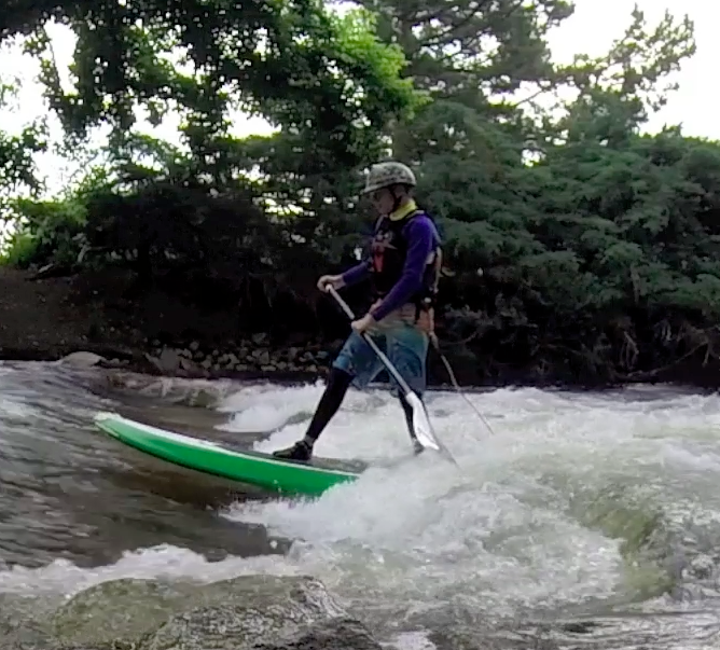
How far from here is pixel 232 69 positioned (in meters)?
12.2

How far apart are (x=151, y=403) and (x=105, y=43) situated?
583cm

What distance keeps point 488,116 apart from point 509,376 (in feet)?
19.4

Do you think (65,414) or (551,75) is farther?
(551,75)

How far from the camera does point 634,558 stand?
3889 mm

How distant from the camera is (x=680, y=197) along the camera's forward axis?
1338 centimetres

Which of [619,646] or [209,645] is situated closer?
[209,645]

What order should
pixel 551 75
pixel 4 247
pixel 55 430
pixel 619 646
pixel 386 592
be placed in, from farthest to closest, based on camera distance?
pixel 551 75
pixel 4 247
pixel 55 430
pixel 386 592
pixel 619 646

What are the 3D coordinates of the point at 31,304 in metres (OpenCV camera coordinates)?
(-4.42, -0.28, 13.28)

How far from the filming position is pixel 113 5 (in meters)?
12.1

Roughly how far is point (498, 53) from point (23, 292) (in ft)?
32.6

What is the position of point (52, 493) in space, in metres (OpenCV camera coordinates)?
(-1.52, 0.83, 4.87)

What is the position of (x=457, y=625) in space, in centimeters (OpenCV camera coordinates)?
(30, 94, 308)

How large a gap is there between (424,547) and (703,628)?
1.27 meters

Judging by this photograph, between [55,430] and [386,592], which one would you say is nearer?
[386,592]

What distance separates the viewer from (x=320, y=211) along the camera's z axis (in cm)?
1262

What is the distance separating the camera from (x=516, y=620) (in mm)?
3154

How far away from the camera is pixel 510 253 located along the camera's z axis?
41.5 feet

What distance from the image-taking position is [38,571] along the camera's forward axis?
11.9 ft

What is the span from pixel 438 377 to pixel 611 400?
2508mm

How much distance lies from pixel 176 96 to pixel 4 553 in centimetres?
974

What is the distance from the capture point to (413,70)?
17125 mm

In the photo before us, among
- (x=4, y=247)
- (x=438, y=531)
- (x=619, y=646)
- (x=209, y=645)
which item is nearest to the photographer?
(x=209, y=645)
